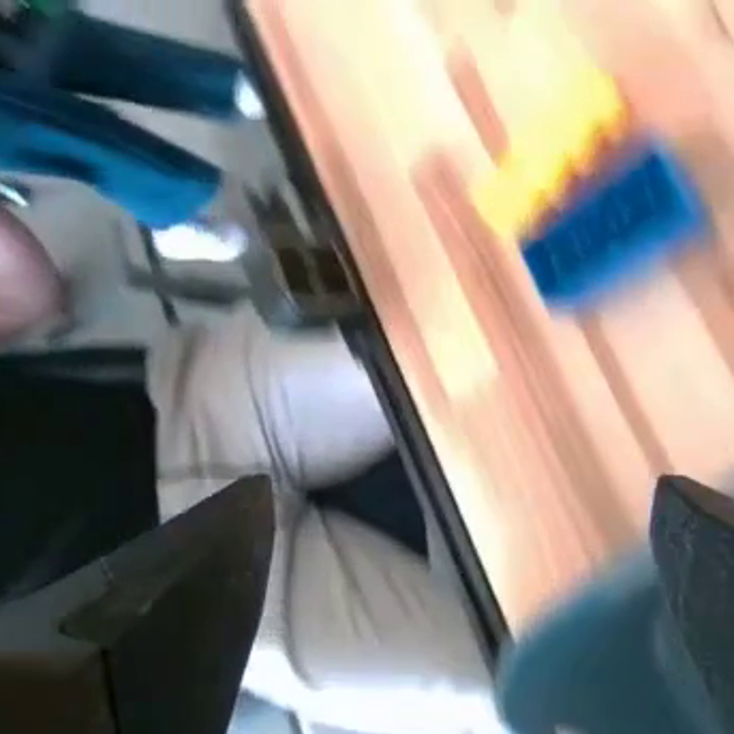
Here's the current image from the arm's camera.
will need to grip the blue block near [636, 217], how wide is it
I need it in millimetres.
roughly 37 mm
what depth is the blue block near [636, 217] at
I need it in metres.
The blue block near [636, 217] sits about 0.243 m away.
